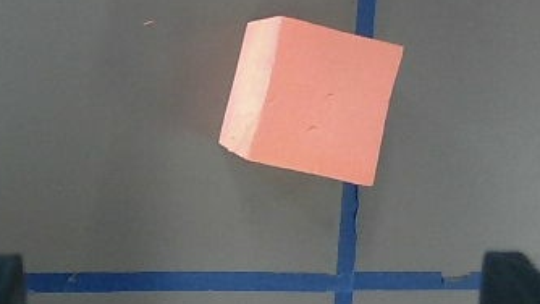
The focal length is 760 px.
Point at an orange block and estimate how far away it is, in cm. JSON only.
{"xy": [306, 110], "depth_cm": 32.0}
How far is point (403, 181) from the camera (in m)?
0.40
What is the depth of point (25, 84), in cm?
36.2
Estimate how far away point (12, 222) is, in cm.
36.5
